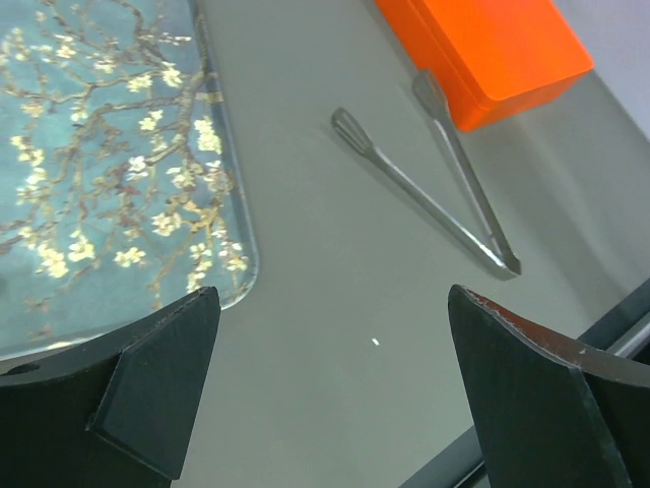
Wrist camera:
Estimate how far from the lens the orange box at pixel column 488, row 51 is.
47.3 centimeters
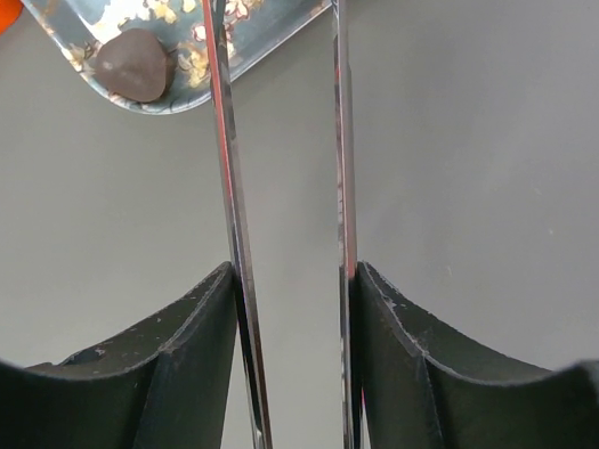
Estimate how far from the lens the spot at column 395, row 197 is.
22.5 centimeters
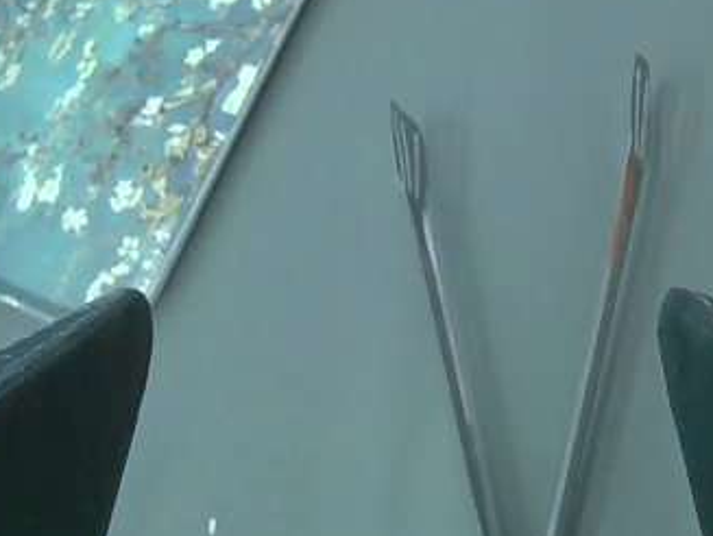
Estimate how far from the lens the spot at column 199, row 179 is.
56.1 centimeters
